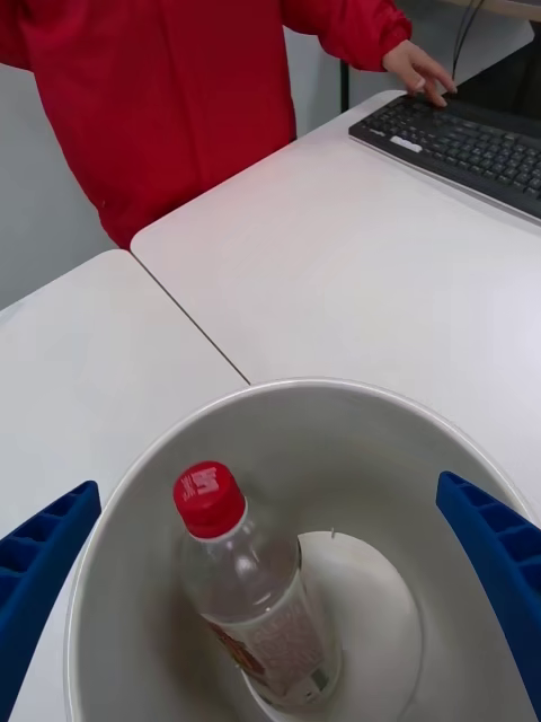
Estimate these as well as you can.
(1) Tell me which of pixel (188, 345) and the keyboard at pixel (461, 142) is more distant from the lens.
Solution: the keyboard at pixel (461, 142)
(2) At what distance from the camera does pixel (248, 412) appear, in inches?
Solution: 10.1 in, roughly.
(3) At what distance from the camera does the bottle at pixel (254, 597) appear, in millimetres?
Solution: Around 203 mm.
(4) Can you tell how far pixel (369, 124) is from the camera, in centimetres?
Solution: About 78.2 cm from the camera.
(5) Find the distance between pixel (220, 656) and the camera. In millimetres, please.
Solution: I'd estimate 316 mm.
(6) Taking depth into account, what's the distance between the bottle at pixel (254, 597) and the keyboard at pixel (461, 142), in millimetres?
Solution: 749 mm or so.
